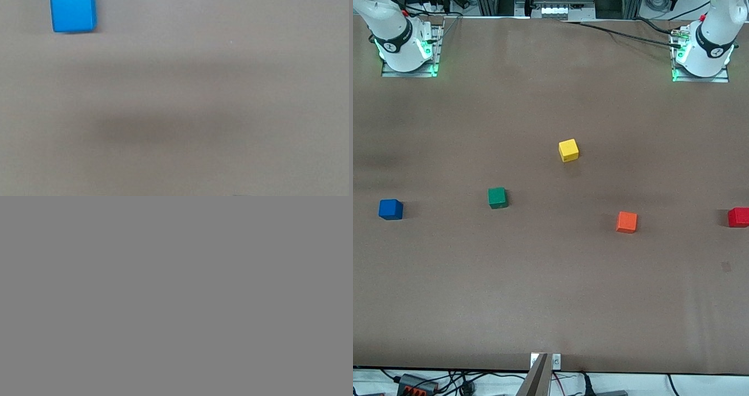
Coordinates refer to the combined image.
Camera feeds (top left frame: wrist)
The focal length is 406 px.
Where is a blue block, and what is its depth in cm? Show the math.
Location: (72, 12)
Endpoints: (50, 13), (96, 10)
Span in pixels = √((96 − 50)² + (13 − 10)²) = 46 px
True span ≈ 5.7 cm
Distance from the camera = focal length × true span ÷ span in pixels = 406 × 5.7 ÷ 46 = 50.3 cm
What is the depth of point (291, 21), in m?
0.546
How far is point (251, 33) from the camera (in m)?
0.549
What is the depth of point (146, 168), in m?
0.583
